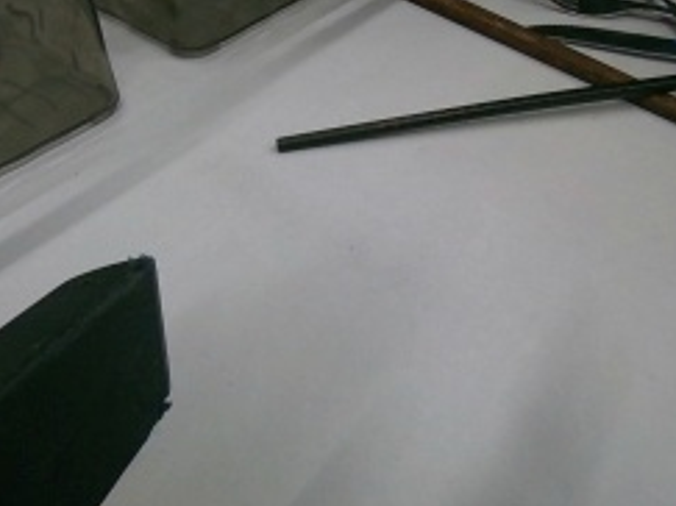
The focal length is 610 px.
Q1. From this vantage point, how far off is the knife at pixel 652,43? Roughly is fine.
A1. about 25 cm

Q2. How far from the camera would you say pixel 62,34 is? Roughly is fine.
A2. about 18 cm

Q3. From the camera, how far is pixel 123,215? Roughly is fine.
A3. about 19 cm

Q4. Which object has the greater depth, pixel 12,145 or pixel 552,454?
A4. pixel 12,145

Q5. Quick one: depth of pixel 132,148? Roughly is fine.
A5. about 20 cm

Q6. What's the range from the camera to pixel 104,73? Roughly is fine.
A6. about 20 cm

Q7. For this image, determine the depth of pixel 357,209. Roughly is fine.
A7. about 19 cm

